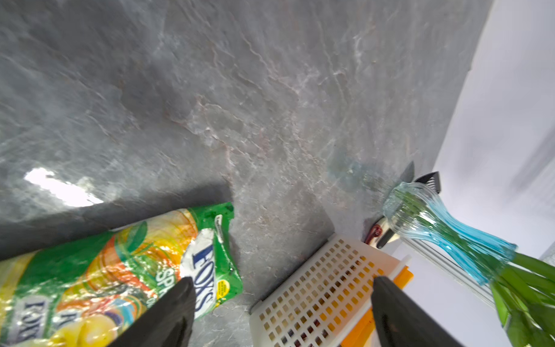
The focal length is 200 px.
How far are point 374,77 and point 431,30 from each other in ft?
0.357

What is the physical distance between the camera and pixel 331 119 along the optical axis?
0.212 m

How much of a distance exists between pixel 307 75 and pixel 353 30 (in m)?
0.057

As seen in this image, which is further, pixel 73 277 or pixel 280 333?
pixel 280 333

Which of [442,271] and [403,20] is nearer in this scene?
[403,20]

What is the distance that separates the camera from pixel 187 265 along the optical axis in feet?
0.474

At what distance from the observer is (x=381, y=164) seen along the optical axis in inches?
13.51

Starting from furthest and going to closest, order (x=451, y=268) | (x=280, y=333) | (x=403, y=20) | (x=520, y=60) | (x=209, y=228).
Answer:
(x=451, y=268)
(x=520, y=60)
(x=280, y=333)
(x=403, y=20)
(x=209, y=228)

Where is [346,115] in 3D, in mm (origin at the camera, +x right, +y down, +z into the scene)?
(76, -60, 223)

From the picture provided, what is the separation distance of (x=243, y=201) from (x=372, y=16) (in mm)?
193

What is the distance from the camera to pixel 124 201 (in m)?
0.130

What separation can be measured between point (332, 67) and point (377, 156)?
0.617 feet

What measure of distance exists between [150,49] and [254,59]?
0.196ft

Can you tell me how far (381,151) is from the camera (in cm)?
31.8

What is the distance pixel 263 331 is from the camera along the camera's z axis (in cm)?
26.3

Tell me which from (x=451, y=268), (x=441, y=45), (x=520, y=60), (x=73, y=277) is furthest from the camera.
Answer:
(x=451, y=268)

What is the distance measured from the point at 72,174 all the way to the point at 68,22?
66 mm

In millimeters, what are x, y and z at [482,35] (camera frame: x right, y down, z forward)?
(356, -224, 345)

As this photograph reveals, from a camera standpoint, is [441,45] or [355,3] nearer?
[355,3]

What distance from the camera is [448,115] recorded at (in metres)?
0.439

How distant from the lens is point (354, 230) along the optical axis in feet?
1.353

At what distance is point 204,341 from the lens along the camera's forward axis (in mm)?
264

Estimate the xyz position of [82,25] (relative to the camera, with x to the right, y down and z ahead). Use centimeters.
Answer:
(-8.2, -5.8, 8.7)
